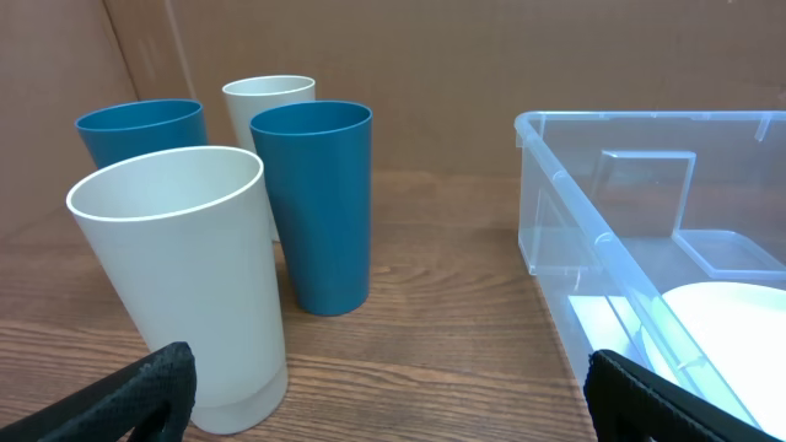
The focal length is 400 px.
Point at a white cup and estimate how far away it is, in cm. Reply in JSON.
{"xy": [200, 275], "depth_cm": 18.8}
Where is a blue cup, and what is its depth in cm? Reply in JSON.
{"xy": [312, 134], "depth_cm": 25.5}
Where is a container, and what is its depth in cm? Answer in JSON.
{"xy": [653, 214], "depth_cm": 42.1}
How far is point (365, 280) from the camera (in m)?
0.354
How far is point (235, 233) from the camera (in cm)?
19.1
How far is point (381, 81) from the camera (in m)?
0.564
